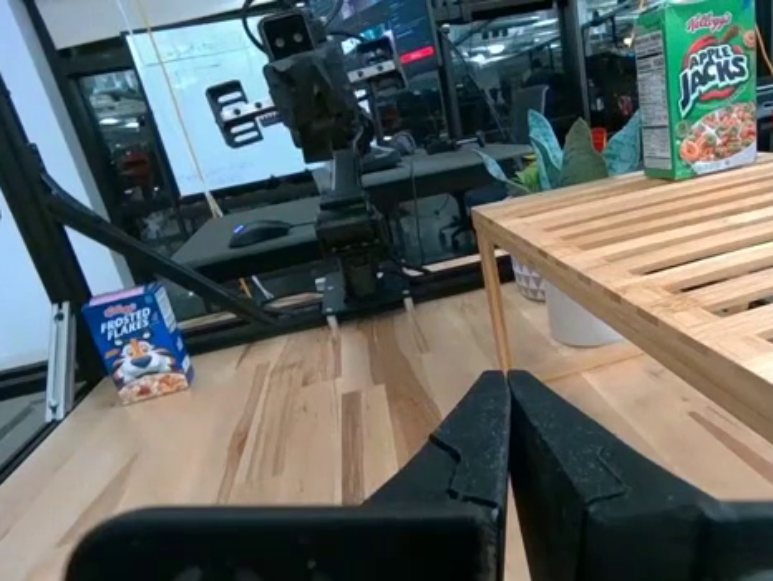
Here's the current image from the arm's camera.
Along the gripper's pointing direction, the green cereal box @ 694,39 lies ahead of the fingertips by 32.5 cm.
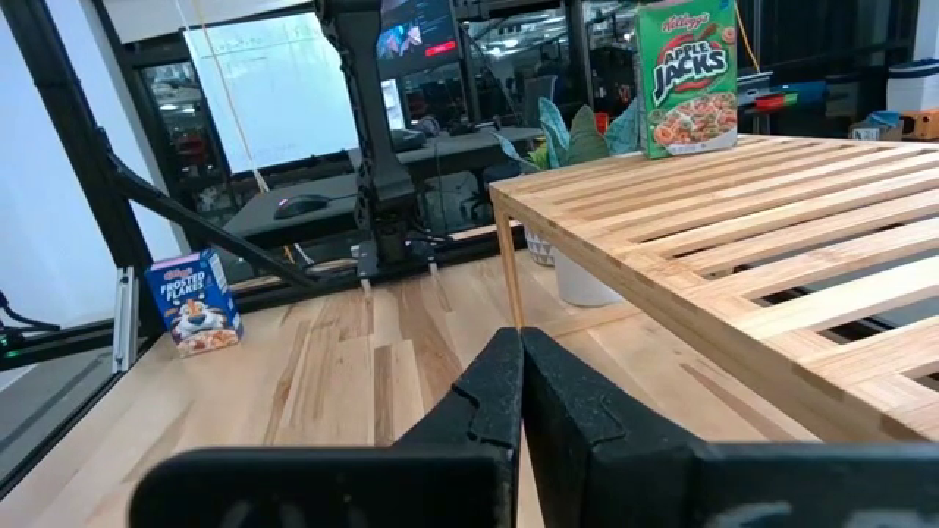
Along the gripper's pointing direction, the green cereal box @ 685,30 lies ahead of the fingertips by 33.0 cm.
